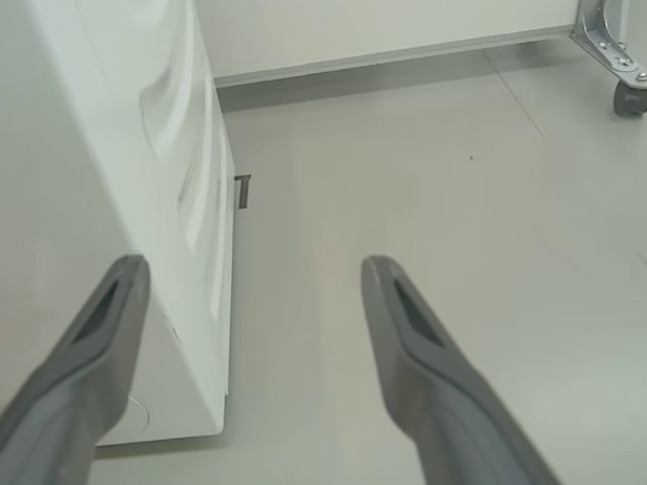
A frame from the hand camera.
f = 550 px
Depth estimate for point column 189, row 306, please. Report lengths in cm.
42.8 cm.
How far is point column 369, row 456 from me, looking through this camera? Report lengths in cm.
48.9 cm.
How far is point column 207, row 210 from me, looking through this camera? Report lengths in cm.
57.0 cm.
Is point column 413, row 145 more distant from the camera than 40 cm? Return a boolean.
True
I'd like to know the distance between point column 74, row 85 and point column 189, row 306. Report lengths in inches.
8.4 in.
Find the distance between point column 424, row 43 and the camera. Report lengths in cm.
90.4 cm.
